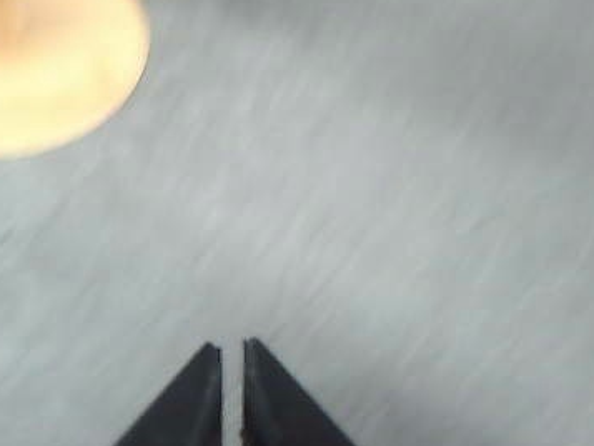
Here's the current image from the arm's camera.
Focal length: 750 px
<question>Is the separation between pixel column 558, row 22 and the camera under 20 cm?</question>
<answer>No</answer>
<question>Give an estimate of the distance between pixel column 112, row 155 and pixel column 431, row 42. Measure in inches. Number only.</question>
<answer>7.8</answer>
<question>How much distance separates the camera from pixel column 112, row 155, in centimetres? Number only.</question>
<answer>37.5</answer>
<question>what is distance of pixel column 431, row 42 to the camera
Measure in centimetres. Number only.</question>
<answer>44.4</answer>
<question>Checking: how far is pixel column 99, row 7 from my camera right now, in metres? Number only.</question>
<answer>0.411</answer>
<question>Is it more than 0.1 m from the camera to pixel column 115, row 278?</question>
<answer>Yes</answer>
